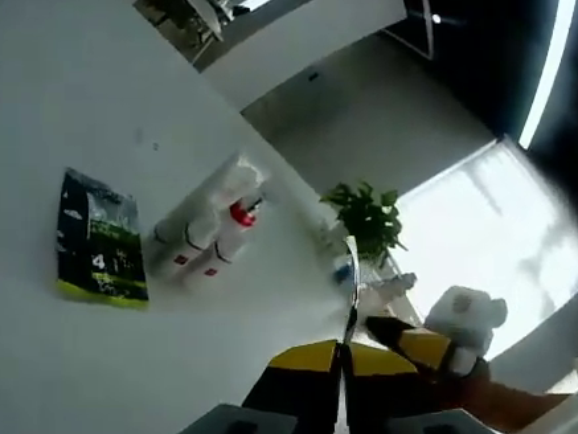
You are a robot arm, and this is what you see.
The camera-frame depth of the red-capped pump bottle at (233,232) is 32.9cm.
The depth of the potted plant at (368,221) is 107.7cm.
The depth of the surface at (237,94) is 265.1cm.
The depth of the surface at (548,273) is 167.5cm.
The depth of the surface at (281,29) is 218.4cm.
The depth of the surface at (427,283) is 215.7cm.
